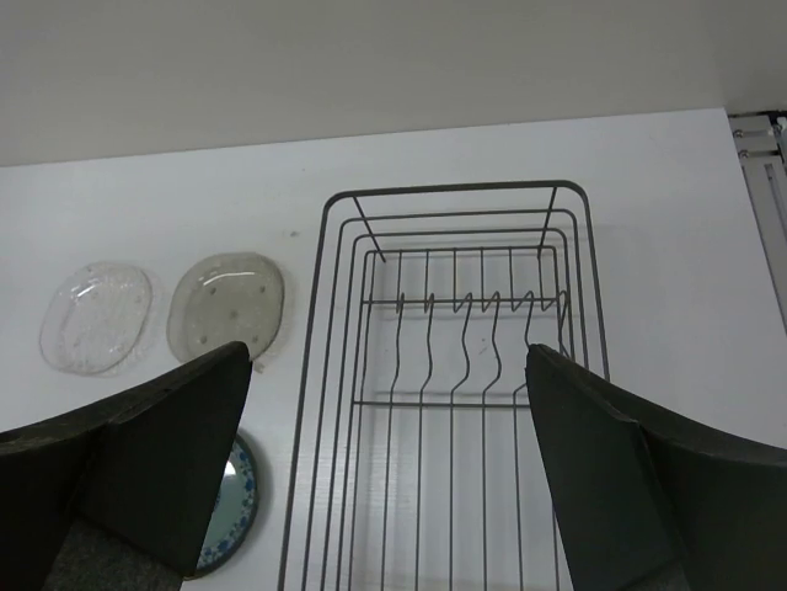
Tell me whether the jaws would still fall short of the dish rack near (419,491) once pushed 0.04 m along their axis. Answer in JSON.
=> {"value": true}
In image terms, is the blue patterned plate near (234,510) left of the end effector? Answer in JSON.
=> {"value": true}
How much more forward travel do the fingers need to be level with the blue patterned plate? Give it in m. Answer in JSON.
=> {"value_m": 0.063}
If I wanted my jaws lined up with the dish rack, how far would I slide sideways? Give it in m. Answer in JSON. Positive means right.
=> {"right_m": 0.020}
